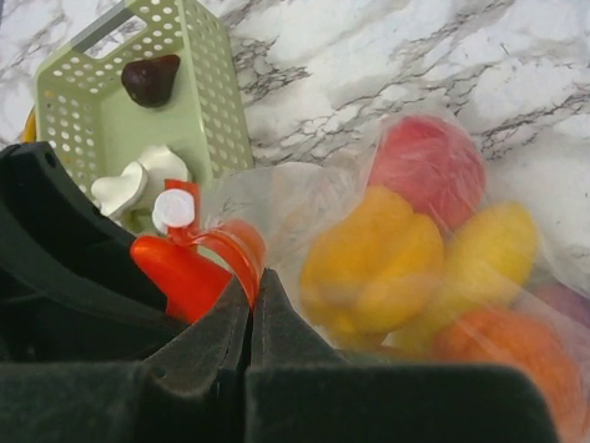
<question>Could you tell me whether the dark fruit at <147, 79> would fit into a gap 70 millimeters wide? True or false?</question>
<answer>true</answer>
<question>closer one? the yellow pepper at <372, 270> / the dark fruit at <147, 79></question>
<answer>the yellow pepper</answer>
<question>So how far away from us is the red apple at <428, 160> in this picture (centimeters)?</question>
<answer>29.8 centimeters</answer>
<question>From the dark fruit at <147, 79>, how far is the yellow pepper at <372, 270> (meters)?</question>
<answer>0.334 meters</answer>
